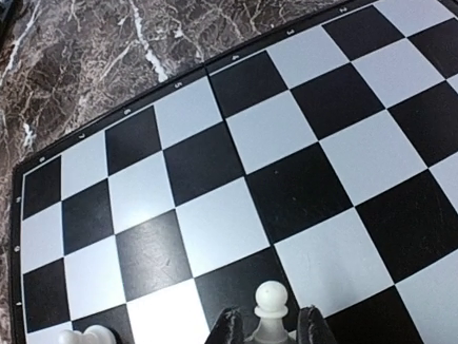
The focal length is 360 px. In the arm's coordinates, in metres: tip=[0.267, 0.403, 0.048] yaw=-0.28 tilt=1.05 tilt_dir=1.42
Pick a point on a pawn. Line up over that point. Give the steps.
Pawn: pixel (96, 342)
Going straight down, the gripper lands at: (269, 323)
Gap right in the picture ≈ -0.070 m
Gap up in the picture ≈ -0.010 m
Picture right, in the arm's axes = (cos(yaw), sin(yaw)) = (cos(-0.28), sin(-0.28)) = (0.961, -0.276)
Picture up, in the arm's axes = (-sin(yaw), cos(yaw)) = (0.276, 0.961)
Move = gap right × picture right + gap up × picture up = -0.070 × (0.961, -0.276) + (-0.010) × (0.276, 0.961) = (-0.070, 0.010) m
Target = tip + move = (0.267, 0.403) + (-0.070, 0.010) = (0.197, 0.413) m
Length of the move = √((-0.070)² + 0.010²) = 0.071 m
Lined up before the move (within 0.02 m)? 0.071 ≥ 0.02, so no
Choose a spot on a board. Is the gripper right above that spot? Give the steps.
Board: pixel (370, 157)
Going straight down, the gripper lands at: (269, 323)
Gap right in the picture ≈ 0.036 m
Gap up in the picture ≈ 0.060 m
Picture right, in the arm's axes = (cos(yaw), sin(yaw)) = (cos(-0.28), sin(-0.28)) = (0.961, -0.276)
Picture up, in the arm's axes = (-sin(yaw), cos(yaw)) = (0.276, 0.961)
Move = gap right × picture right + gap up × picture up = 0.036 × (0.961, -0.276) + 0.060 × (0.276, 0.961) = (0.051, 0.048) m
Target = tip + move = (0.267, 0.403) + (0.051, 0.048) = (0.318, 0.451) m
Length of the move = √(0.051² + 0.048²) = 0.070 m
Lined up (within 0.02 m)? 0.070 ≥ 0.02, so no
